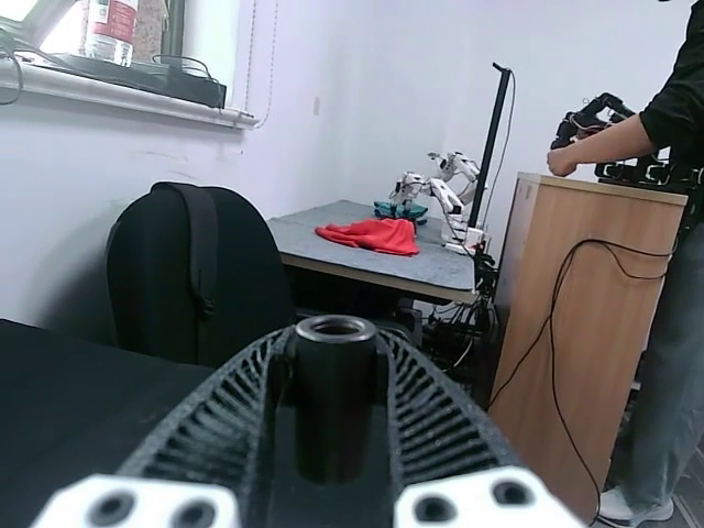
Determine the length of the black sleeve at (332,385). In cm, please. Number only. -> 4.3
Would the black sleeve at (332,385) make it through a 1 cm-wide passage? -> No
